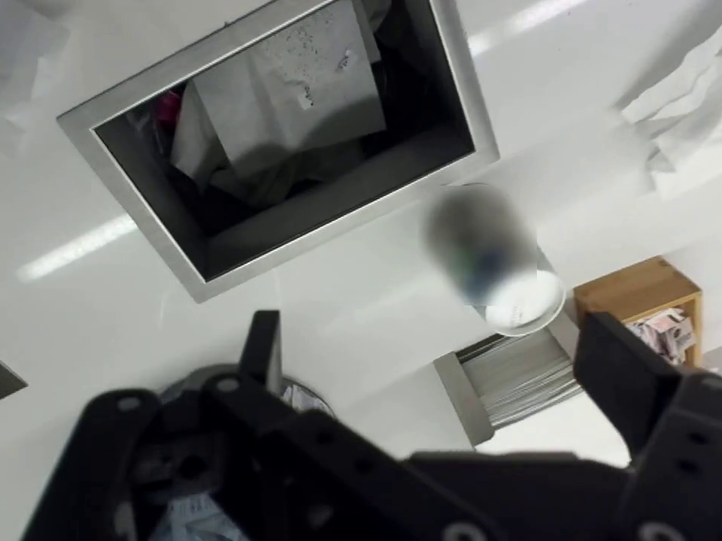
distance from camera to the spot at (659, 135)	455 millimeters
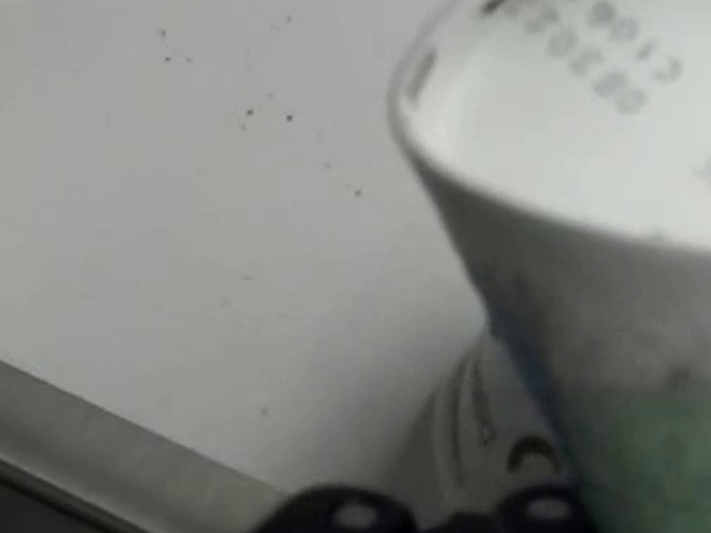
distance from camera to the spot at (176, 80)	270 millimeters
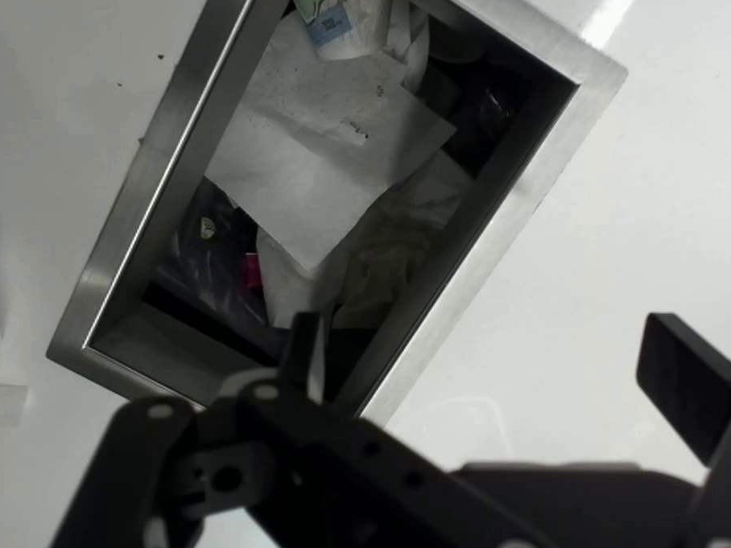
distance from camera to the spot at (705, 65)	280 millimeters
